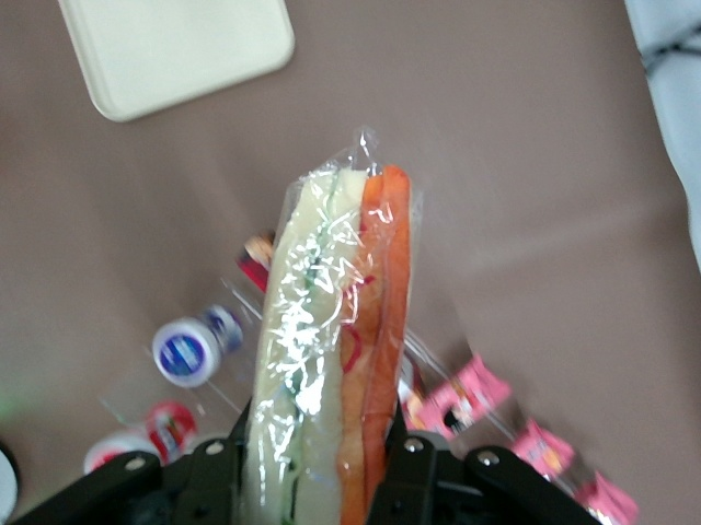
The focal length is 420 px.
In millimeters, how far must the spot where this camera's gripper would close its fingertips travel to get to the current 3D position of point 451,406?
352

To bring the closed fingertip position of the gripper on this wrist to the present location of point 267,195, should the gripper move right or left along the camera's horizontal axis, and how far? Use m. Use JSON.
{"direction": "left", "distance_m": 0.100}

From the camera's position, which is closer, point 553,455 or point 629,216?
point 553,455

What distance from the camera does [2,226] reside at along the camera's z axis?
565mm

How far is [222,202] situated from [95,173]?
0.176 m

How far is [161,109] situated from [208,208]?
13.8 centimetres

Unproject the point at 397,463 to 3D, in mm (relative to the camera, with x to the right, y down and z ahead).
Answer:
(10, 48, 100)

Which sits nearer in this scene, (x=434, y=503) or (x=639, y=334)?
(x=434, y=503)

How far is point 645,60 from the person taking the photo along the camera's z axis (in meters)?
0.478

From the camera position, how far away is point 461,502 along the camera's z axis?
0.095m

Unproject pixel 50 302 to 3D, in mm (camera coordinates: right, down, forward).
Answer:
(-414, 54, 569)

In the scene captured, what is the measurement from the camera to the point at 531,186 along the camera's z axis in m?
0.503

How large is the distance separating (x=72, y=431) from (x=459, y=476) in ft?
2.182

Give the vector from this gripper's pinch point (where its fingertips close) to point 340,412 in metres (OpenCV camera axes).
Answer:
(0.006, -0.012, -0.039)

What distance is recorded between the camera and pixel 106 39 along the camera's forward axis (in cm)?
52.6

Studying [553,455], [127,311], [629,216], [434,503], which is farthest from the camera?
[127,311]

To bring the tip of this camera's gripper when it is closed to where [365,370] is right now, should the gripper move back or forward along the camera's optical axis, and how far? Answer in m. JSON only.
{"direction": "back", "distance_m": 0.033}

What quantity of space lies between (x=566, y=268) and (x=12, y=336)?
0.739 metres

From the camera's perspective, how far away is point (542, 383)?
0.524 m

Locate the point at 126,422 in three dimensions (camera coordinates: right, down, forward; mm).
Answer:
(-314, 220, 574)

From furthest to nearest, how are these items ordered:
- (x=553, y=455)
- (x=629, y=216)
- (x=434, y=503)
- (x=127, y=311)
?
(x=127, y=311) → (x=629, y=216) → (x=553, y=455) → (x=434, y=503)

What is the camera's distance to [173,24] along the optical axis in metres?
0.517

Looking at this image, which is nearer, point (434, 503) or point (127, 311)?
point (434, 503)

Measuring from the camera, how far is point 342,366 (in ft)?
0.397

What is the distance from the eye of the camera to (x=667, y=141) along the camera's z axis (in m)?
0.484

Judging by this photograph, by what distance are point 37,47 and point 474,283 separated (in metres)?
0.632

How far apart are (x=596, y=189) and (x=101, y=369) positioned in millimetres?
678
